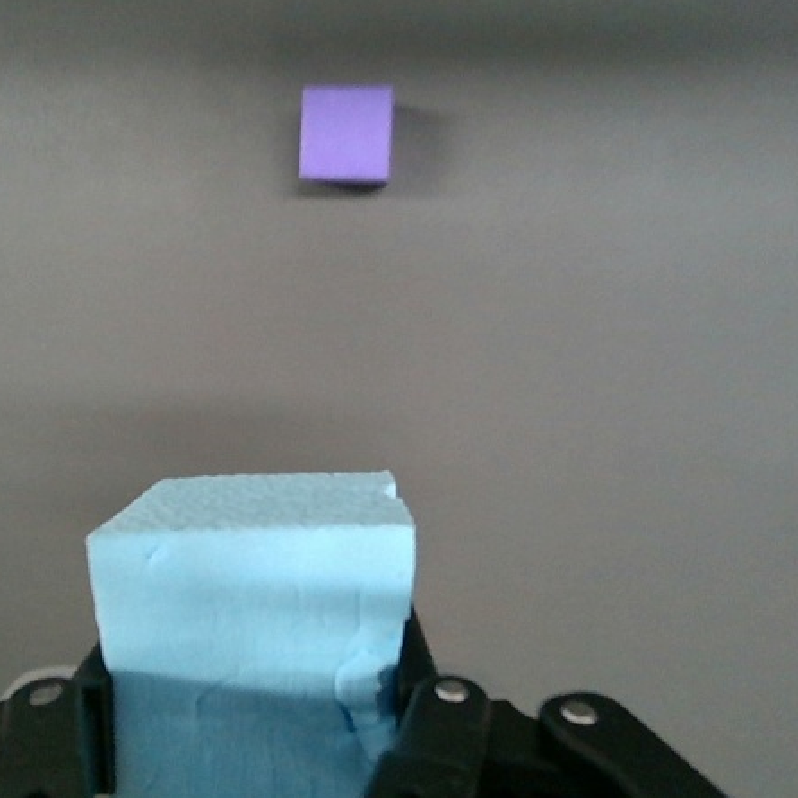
Could you tell me the width of the purple block? In inches, please.
=> 2.4 inches.
In this picture, how far from the camera is the purple block? In inches, please.
=> 19.0 inches.
